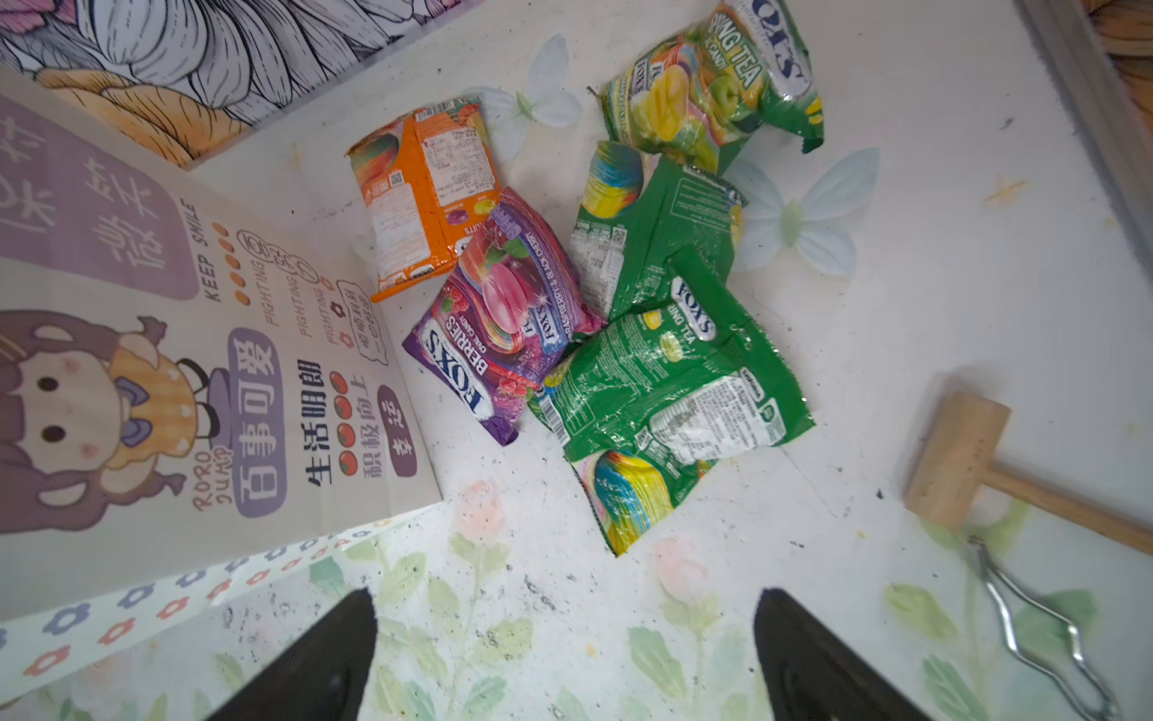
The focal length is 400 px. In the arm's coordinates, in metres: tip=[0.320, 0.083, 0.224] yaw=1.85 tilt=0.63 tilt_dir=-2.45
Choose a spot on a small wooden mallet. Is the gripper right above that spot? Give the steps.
Small wooden mallet: at (960, 456)
Going straight down, the gripper lands at: (638, 488)
Error right in the image: about 0.183 m
Error up in the image: about 0.024 m
Image right, in the arm's axes = (cos(yaw), sin(yaw)) = (cos(1.85), sin(1.85)) = (-0.276, 0.961)
Image up, in the arm's axes = (-sin(yaw), cos(yaw)) = (-0.961, -0.276)
Move = error right * image right + error up * image up = 0.183 * (-0.276, 0.961) + 0.024 * (-0.961, -0.276) = (-0.074, 0.169) m
Target = tip + move = (0.320, 0.083) + (-0.074, 0.169) = (0.246, 0.252) m
Length of the move = sqrt((-0.074)^2 + 0.169^2) = 0.184 m
Lined up (within 0.02 m)? 0.184 >= 0.02, so no
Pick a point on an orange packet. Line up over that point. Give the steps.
Orange packet: at (424, 192)
Going straight down, the gripper lands at: (638, 488)
Error right in the image: about -0.168 m
Error up in the image: about 0.219 m
Image right, in the arm's axes = (cos(yaw), sin(yaw)) = (cos(1.85), sin(1.85)) = (-0.276, 0.961)
Image up, in the arm's axes = (-sin(yaw), cos(yaw)) = (-0.961, -0.276)
Move = error right * image right + error up * image up = -0.168 * (-0.276, 0.961) + 0.219 * (-0.961, -0.276) = (-0.164, -0.222) m
Target = tip + move = (0.320, 0.083) + (-0.164, -0.222) = (0.156, -0.139) m
Length of the move = sqrt((-0.164)^2 + (-0.222)^2) = 0.276 m
Lined up already (within 0.02 m)? 0.276 >= 0.02, so no
